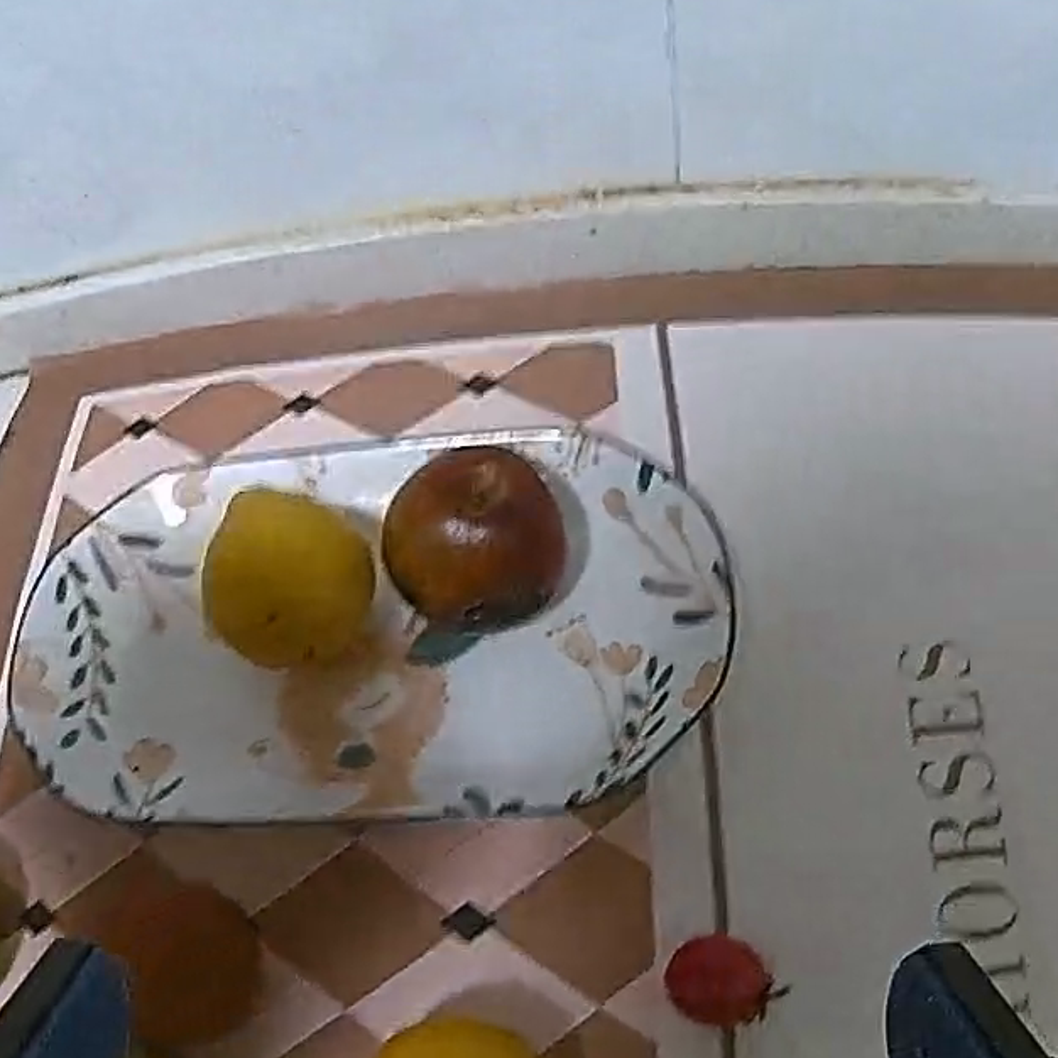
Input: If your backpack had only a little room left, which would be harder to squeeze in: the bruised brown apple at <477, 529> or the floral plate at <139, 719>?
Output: The floral plate
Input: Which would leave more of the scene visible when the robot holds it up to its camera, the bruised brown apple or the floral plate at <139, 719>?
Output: The bruised brown apple
